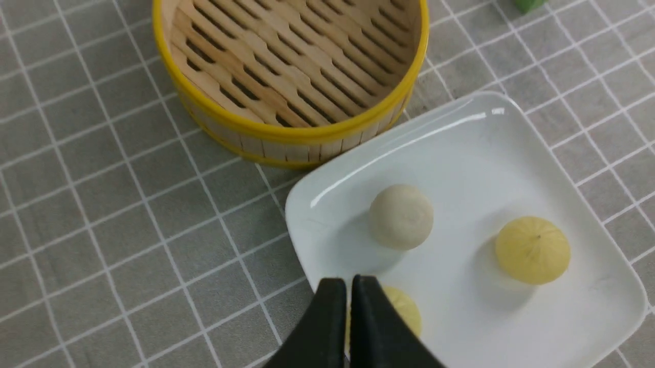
Query: Please estimate how far the off-white bun at (x=400, y=217) lies from the point at (x=16, y=100). In inches, please.
Result: Around 14.1 in.
Query: Which is nearer to the camera, would you say: the point at (x=535, y=239) or the plate at (x=460, y=143)?
Result: The point at (x=535, y=239).
Query: Guess how far the off-white bun at (x=400, y=217) is from the lens. In inches, please.
Result: Around 14.2 in.
